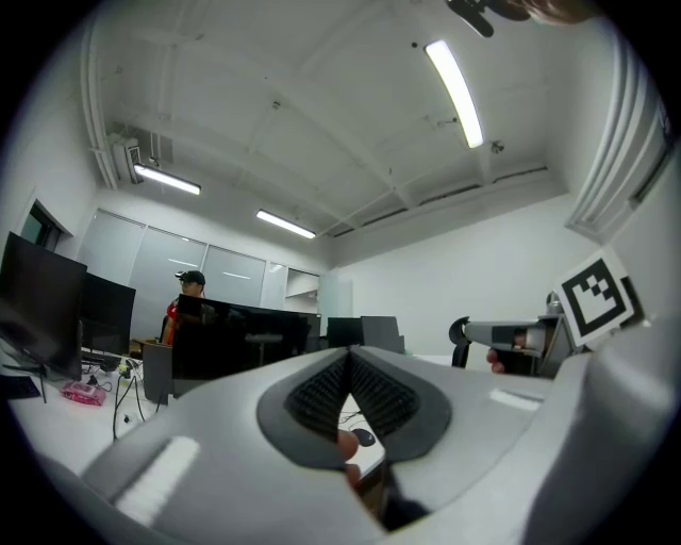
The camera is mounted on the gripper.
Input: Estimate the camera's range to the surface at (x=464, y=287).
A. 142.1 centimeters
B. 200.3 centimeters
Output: B
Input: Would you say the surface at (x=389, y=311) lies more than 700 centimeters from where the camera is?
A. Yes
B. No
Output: B
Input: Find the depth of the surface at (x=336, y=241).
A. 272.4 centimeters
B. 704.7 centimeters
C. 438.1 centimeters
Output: C
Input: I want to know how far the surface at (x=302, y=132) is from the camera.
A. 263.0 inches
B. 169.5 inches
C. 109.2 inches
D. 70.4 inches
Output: D
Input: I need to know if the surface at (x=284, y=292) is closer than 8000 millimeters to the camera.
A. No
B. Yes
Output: B
